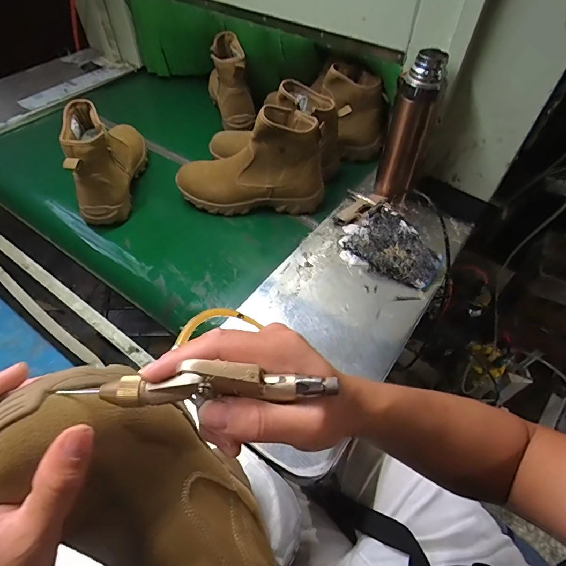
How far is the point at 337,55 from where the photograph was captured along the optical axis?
2.508ft

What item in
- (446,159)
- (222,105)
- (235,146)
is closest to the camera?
(446,159)

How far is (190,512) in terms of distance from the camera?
0.246 meters

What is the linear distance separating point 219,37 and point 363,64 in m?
0.362

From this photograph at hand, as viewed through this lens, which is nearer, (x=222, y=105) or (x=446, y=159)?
(x=446, y=159)

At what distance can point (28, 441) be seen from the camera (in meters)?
0.185

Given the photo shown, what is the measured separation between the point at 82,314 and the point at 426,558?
0.679 metres

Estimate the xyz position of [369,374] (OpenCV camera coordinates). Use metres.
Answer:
(0.123, 0.131, 0.514)

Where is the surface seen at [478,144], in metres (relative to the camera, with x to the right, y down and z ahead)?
(0.354, -0.249, 0.653)

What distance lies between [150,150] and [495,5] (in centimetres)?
71.0

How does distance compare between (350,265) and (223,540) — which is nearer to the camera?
(223,540)

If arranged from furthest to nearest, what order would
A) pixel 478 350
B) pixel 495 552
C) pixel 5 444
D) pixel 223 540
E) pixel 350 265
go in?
pixel 478 350 → pixel 350 265 → pixel 495 552 → pixel 223 540 → pixel 5 444

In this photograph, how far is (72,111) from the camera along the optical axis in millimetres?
622

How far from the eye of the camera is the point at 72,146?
58.0cm

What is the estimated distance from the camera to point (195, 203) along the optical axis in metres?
0.713

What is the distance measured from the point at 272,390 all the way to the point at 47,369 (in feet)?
1.551

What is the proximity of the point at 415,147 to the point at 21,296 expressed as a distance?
769 mm

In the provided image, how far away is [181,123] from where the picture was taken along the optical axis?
1202mm

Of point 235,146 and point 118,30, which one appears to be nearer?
point 235,146

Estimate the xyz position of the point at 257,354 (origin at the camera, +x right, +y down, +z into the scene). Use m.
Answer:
(-0.014, 0.040, 0.204)

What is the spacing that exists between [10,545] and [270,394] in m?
0.142

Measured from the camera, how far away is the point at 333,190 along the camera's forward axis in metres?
0.728

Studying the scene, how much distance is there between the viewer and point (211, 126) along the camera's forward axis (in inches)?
45.70
